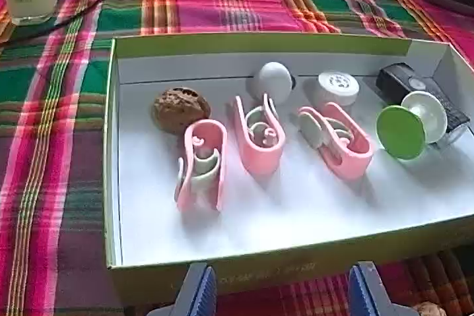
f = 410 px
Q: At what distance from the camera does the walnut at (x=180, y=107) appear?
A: Relative to the camera, the walnut at (x=180, y=107) sits at a depth of 20.0 cm.
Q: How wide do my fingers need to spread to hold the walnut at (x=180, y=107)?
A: Measured across, the walnut at (x=180, y=107) comes to 2.8 cm.
